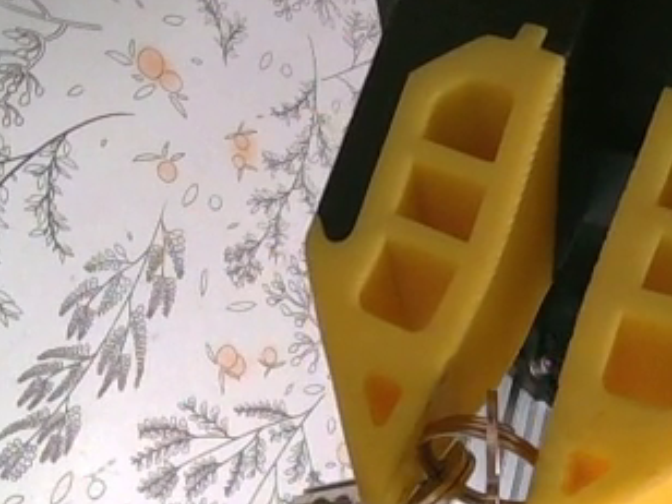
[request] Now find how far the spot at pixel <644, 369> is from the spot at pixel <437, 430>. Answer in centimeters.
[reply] about 2.8 centimeters
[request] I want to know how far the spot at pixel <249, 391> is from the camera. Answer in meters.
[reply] about 0.337 meters
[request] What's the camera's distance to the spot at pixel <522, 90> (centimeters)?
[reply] about 11.1 centimeters
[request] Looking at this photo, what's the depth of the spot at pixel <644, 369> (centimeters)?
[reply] about 10.3 centimeters
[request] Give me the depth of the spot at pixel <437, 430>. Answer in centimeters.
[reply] about 10.8 centimeters
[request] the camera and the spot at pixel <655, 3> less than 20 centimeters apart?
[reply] yes
